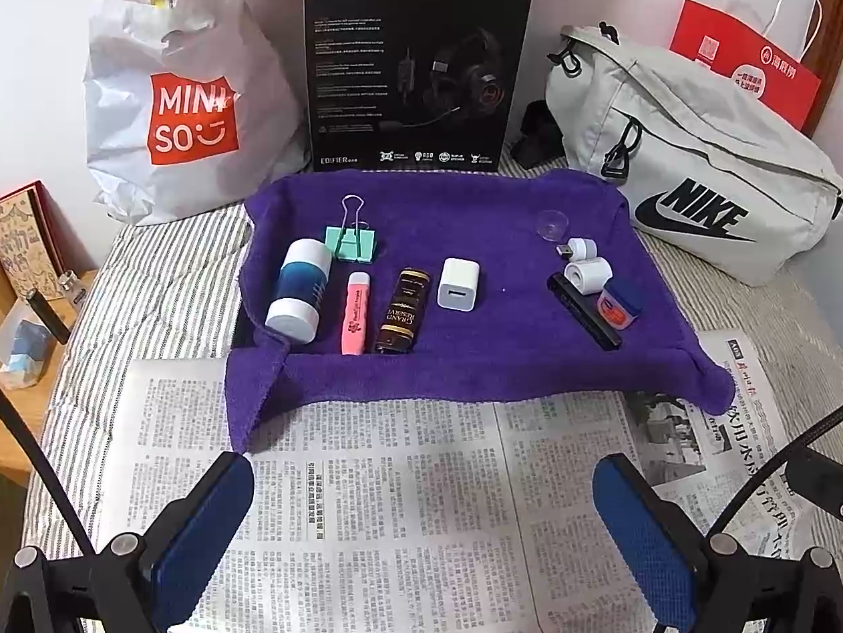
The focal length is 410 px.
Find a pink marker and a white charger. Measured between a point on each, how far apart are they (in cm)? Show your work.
Pink marker: at (356, 313), depth: about 28.4 cm
White charger: at (457, 285), depth: about 28.9 cm
Offset across the image: about 7.4 cm
Depth offset = 28.9 - 28.4 = 0.5 cm
Straight-line distance = sqrt(offset across the image^2 + depth offset^2) = sqrt(7.4^2 + 0.5^2) = 7.4 cm
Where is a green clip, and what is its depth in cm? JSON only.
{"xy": [352, 238], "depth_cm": 32.4}
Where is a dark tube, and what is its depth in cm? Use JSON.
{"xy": [404, 309], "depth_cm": 29.2}
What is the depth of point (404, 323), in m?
0.284
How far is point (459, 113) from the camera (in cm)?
37.6
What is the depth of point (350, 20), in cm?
28.2
